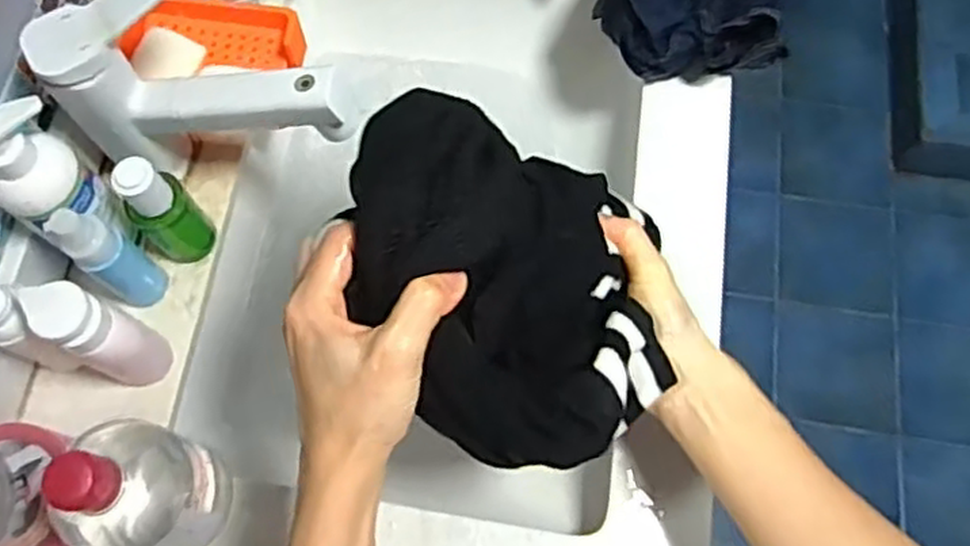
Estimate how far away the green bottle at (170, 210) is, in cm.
55.4
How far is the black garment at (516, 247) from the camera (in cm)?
43.2
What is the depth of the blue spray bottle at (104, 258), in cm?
53.2
